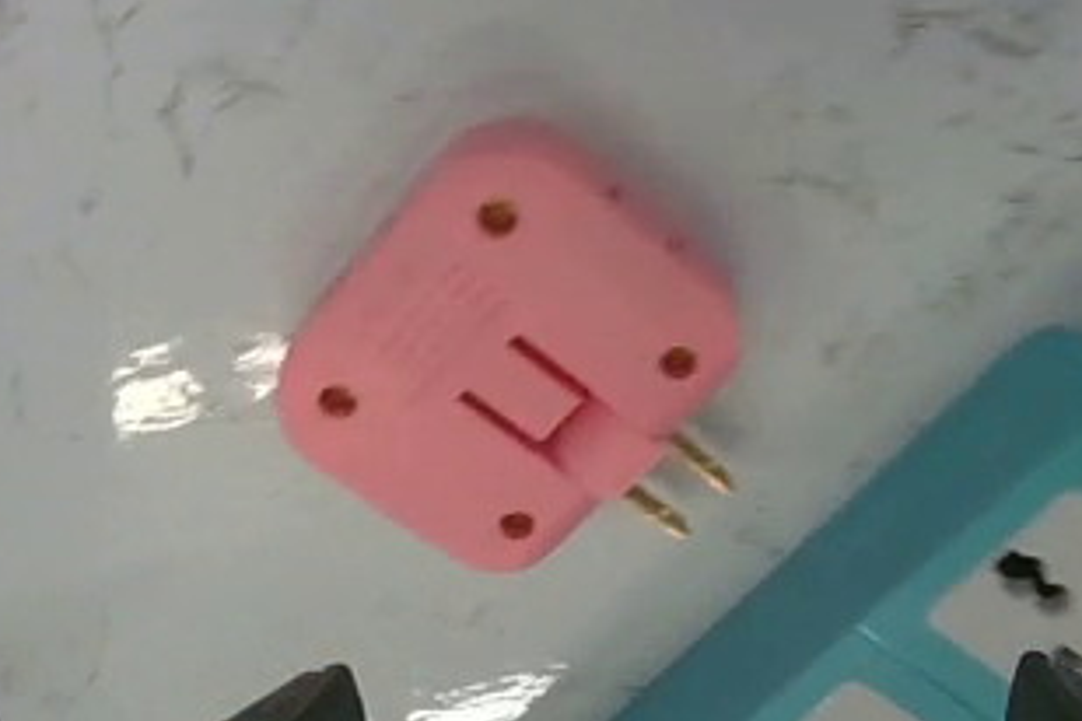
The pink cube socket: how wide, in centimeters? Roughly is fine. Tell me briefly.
I'd say 6 cm.
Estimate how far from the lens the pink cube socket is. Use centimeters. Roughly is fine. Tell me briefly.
I'd say 21 cm.
